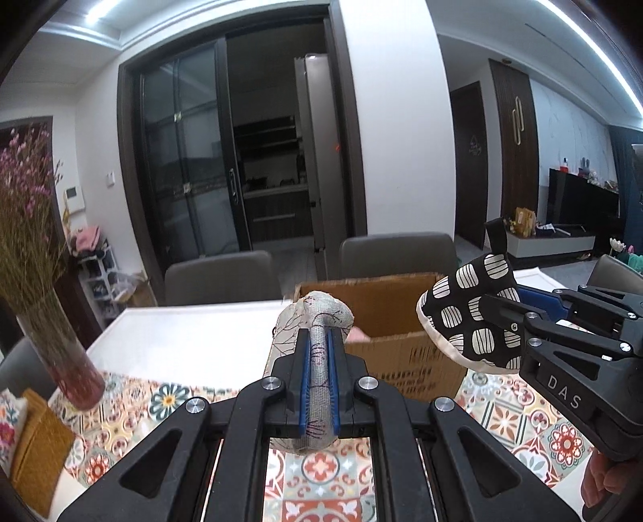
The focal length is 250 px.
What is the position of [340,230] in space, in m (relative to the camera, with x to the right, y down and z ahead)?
(0.145, -0.285, 1.618)

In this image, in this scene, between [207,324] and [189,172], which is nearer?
[207,324]

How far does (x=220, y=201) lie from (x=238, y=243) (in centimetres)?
29.5

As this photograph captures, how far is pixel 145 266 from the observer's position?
57.77 inches

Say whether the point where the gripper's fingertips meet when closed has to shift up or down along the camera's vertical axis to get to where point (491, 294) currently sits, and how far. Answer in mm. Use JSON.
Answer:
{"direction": "up", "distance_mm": 21}

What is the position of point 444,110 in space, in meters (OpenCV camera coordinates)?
(0.738, -0.956, 1.081)

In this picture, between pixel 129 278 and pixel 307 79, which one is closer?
pixel 307 79

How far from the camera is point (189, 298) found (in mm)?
671

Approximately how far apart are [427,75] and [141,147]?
6.173 ft

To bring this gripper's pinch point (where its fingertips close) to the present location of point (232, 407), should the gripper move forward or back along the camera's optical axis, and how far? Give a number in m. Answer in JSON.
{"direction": "back", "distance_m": 0.063}

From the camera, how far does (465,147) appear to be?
2.515 metres

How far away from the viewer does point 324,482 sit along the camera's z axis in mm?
221

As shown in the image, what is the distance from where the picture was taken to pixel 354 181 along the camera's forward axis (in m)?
1.287

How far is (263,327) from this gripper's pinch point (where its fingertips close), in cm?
43.7

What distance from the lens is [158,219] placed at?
4.739ft

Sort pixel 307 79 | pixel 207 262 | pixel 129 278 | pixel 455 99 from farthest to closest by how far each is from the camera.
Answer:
pixel 455 99
pixel 129 278
pixel 307 79
pixel 207 262

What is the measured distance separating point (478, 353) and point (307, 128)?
1581 millimetres

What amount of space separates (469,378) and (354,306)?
240mm

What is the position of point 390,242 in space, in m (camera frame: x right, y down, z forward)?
(0.206, -0.088, 0.692)

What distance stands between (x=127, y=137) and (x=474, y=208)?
363.1 centimetres

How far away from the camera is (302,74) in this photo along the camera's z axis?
1.198 meters

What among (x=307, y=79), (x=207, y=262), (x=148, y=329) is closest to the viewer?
(x=148, y=329)

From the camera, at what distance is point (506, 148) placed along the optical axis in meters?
1.748

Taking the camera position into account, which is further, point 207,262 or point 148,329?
point 207,262

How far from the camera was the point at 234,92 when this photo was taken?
2.595 m

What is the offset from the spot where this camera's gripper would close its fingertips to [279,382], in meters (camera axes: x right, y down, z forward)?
(-0.013, 0.001, -0.055)

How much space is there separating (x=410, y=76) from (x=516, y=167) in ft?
5.792
